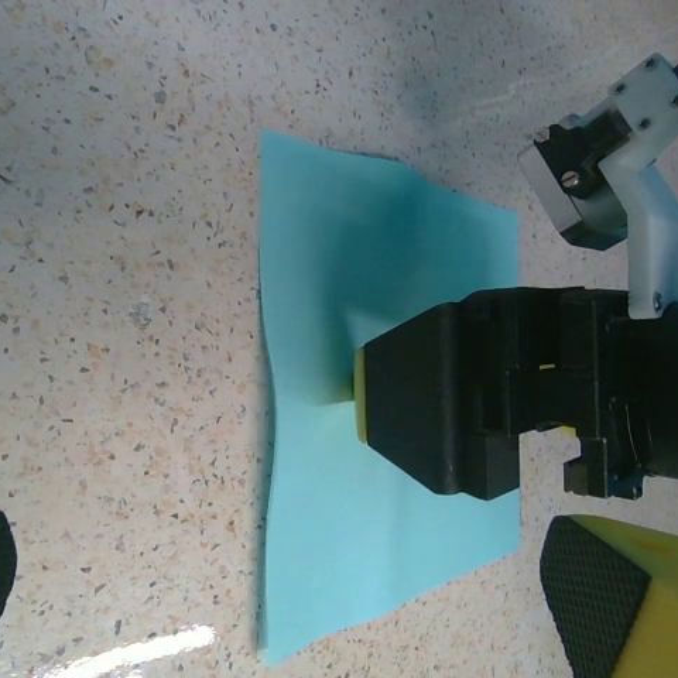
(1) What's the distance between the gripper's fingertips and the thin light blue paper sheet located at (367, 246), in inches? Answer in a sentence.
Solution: Right now, the thin light blue paper sheet is 7 inches from the gripper tips.
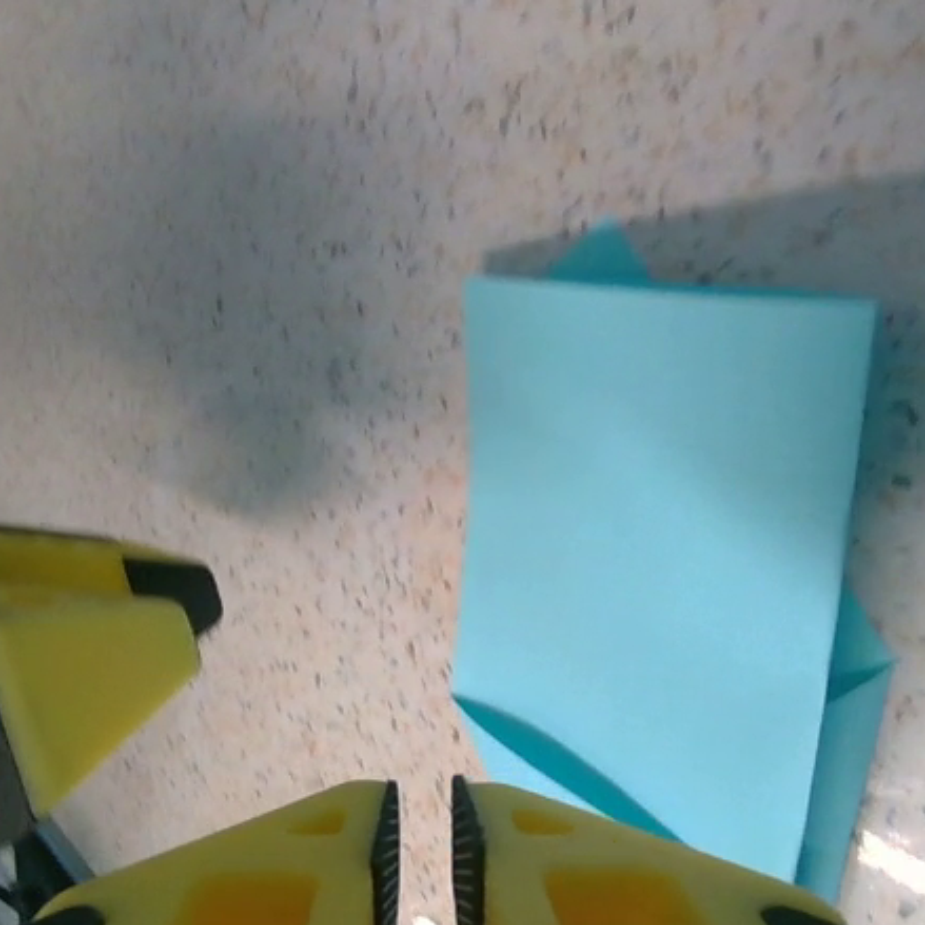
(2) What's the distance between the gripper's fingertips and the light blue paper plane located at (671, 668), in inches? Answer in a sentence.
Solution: Right now, the light blue paper plane is 3 inches from the gripper tips.
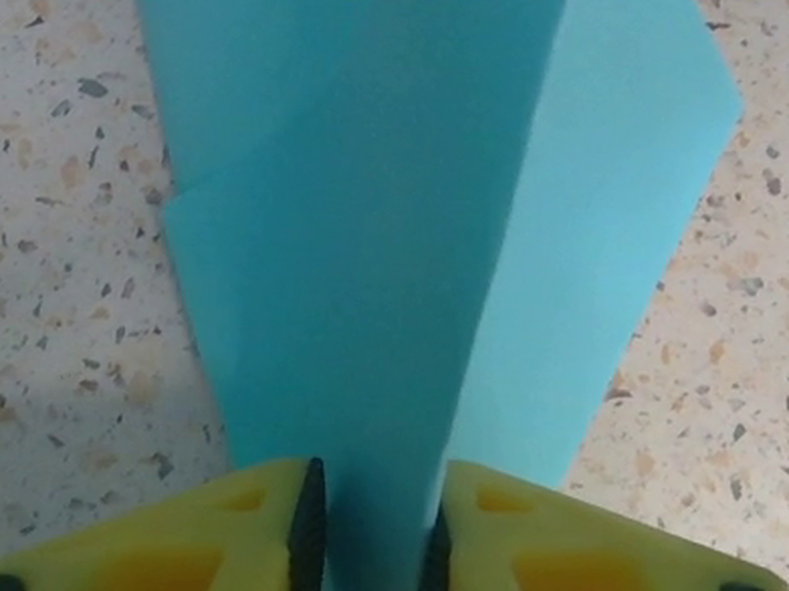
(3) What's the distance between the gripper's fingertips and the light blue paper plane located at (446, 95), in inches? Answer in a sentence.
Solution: Right now, the light blue paper plane is 2 inches from the gripper tips.
